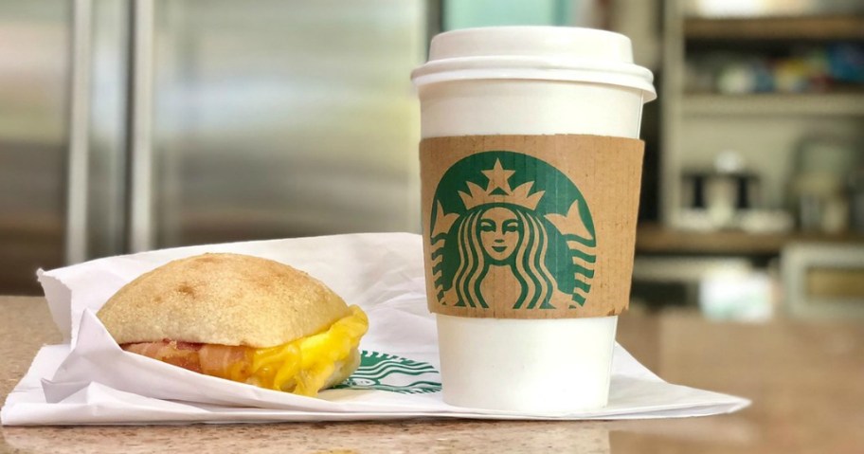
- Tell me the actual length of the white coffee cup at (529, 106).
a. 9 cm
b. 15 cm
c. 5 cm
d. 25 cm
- b.
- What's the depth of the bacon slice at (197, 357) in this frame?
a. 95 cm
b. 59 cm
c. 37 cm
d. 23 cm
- b.
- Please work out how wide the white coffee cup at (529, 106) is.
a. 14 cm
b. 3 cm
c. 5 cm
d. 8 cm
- d.
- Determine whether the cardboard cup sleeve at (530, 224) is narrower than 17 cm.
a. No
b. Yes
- b.
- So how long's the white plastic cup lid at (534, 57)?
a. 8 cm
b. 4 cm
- a.
